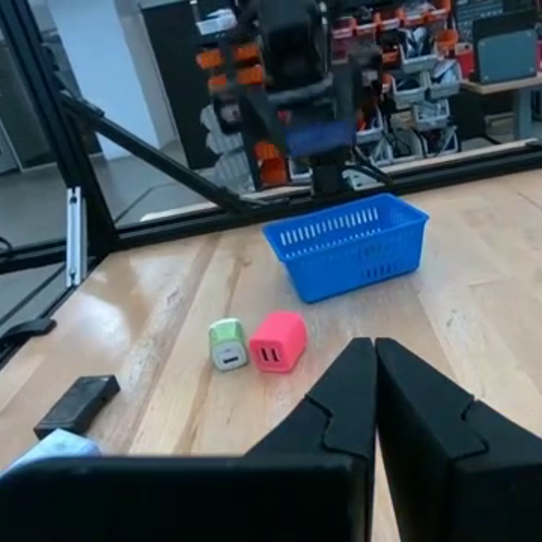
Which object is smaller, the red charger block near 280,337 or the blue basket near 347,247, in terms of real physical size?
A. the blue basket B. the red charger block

B

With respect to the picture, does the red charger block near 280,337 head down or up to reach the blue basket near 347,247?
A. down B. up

B

